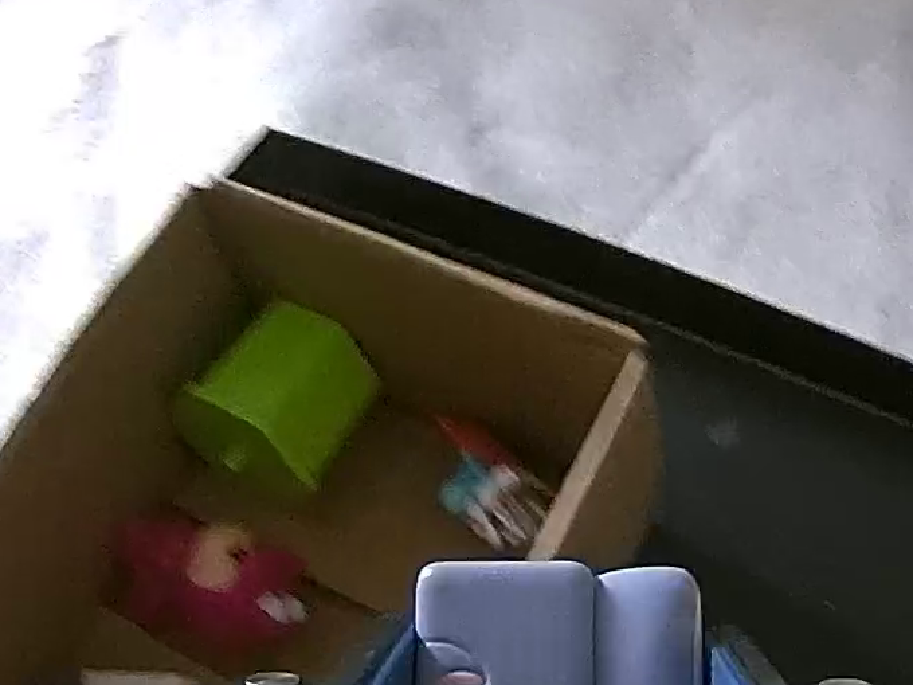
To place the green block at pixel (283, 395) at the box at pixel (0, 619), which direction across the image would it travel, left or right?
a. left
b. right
a
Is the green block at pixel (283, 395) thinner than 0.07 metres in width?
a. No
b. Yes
b
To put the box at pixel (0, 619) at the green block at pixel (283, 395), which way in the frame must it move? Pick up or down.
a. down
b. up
b
